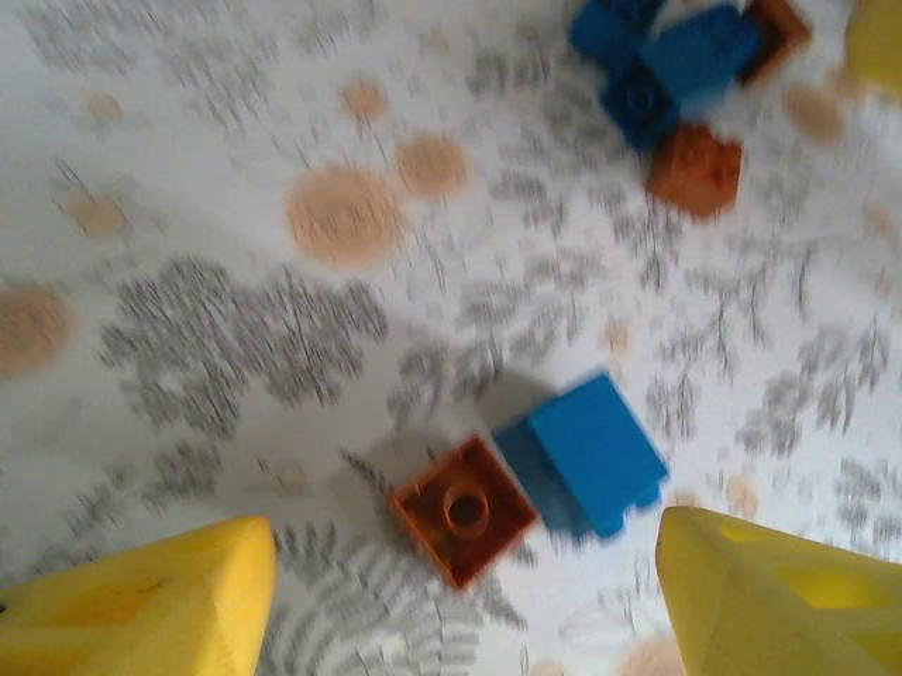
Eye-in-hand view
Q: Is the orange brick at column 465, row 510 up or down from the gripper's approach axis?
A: down
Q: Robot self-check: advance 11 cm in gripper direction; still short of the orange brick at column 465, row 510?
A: No
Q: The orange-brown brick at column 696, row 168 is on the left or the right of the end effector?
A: right
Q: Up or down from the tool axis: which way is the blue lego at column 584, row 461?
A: down
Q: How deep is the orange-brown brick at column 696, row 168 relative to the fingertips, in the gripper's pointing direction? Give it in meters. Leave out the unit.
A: 0.162
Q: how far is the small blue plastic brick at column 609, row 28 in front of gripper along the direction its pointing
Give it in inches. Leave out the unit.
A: 8.2
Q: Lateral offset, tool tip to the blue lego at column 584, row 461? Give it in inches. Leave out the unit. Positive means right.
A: 1.4
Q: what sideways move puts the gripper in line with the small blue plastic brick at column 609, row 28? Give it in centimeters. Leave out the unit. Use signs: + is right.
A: 6.6
